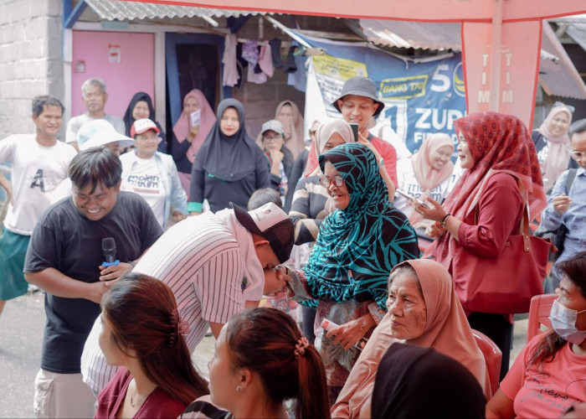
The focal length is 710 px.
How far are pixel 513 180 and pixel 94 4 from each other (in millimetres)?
5073

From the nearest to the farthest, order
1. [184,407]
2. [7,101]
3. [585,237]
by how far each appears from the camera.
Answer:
1. [184,407]
2. [585,237]
3. [7,101]

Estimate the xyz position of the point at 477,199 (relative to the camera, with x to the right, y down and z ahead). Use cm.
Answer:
(91, -5, 346)

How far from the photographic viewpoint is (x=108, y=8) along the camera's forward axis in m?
7.09

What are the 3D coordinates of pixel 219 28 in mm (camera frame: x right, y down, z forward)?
(-889, -2199, 8555)

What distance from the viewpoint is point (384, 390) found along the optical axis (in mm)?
1636

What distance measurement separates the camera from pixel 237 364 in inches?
76.7

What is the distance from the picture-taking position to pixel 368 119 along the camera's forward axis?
446 cm

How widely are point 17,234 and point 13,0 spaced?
14.5 feet

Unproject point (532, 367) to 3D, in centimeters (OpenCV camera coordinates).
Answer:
(93, 61, 273)

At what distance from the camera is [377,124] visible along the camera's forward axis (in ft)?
25.0

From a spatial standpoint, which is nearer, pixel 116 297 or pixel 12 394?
pixel 116 297

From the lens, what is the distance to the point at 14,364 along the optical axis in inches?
207

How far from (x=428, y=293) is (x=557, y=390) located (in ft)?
2.01

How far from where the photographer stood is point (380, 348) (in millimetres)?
2705

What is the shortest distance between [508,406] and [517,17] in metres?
1.99

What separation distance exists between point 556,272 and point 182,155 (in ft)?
19.2

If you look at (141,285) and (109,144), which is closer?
(141,285)

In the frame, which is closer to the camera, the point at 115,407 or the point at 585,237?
the point at 115,407

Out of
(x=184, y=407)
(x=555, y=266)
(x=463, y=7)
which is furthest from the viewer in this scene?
(x=463, y=7)

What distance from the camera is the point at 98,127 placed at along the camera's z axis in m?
5.36

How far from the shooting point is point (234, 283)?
261 cm

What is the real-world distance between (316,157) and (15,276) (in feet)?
7.70
